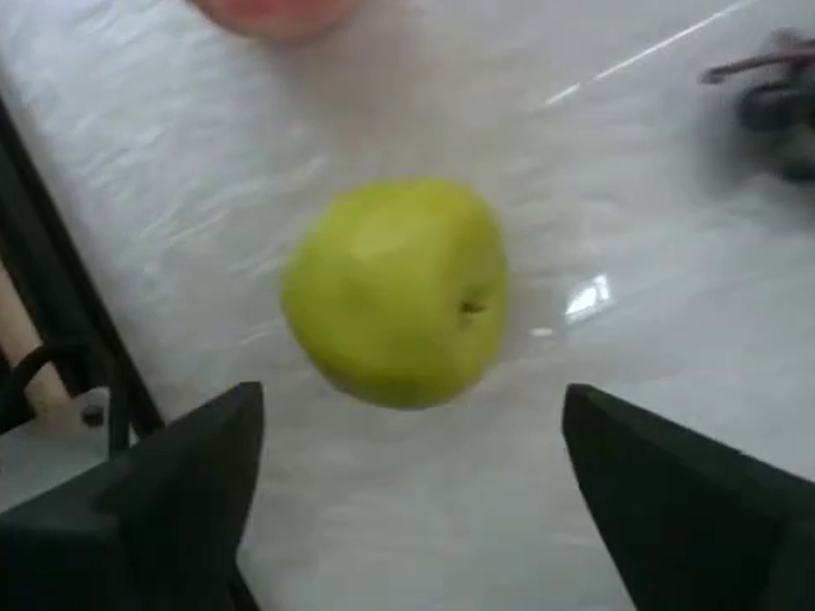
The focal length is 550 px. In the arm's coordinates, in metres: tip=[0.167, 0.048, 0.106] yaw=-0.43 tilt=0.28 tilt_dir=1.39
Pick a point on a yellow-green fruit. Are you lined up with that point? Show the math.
Yellow-green fruit: at (398, 270)
Where the gripper would land: (414, 364)
Gap right in the image ~ -0.004 m
Gap up in the image ~ 0.027 m
Image right, in the arm's axes = (cos(yaw), sin(yaw)) = (cos(-0.43), sin(-0.43)) = (0.909, -0.417)
Image up, in the arm's axes = (-sin(yaw), cos(yaw)) = (0.417, 0.909)
Move = gap right * image right + gap up * image up = -0.004 * (0.909, -0.417) + 0.027 * (0.417, 0.909) = (0.008, 0.026) m
New position = tip + move = (0.167, 0.048) + (0.008, 0.026) = (0.175, 0.074) m
Length of the move = sqrt(0.008**2 + 0.026**2) = 0.027 m
Lined up (within 0.02 m)? 0.027 >= 0.02, so no
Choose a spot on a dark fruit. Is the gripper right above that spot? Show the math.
Dark fruit: at (771, 102)
Where the gripper would land: (414, 364)
Gap right in the image ~ 0.120 m
Gap up in the image ~ 0.082 m
Image right, in the arm's axes = (cos(yaw), sin(yaw)) = (cos(-0.43), sin(-0.43)) = (0.909, -0.417)
Image up, in the arm's axes = (-sin(yaw), cos(yaw)) = (0.417, 0.909)
Move = gap right * image right + gap up * image up = 0.120 * (0.909, -0.417) + 0.082 * (0.417, 0.909) = (0.143, 0.024) m
New position = tip + move = (0.167, 0.048) + (0.143, 0.024) = (0.310, 0.072) m
Length of the move = sqrt(0.143**2 + 0.024**2) = 0.145 m
Lined up (within 0.02 m)? 0.145 >= 0.02, so no
